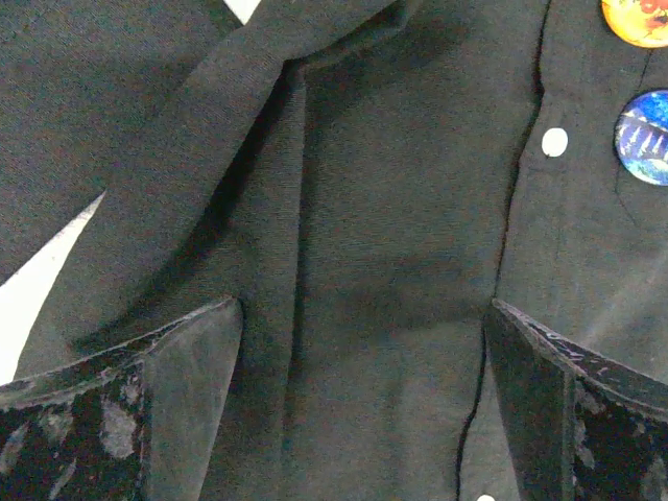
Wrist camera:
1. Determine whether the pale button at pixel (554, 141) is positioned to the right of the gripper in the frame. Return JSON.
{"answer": true}
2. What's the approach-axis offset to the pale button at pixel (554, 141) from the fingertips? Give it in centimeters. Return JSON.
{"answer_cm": 7.3}
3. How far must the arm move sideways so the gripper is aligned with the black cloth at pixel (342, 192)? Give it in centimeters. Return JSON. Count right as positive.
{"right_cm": -0.7}
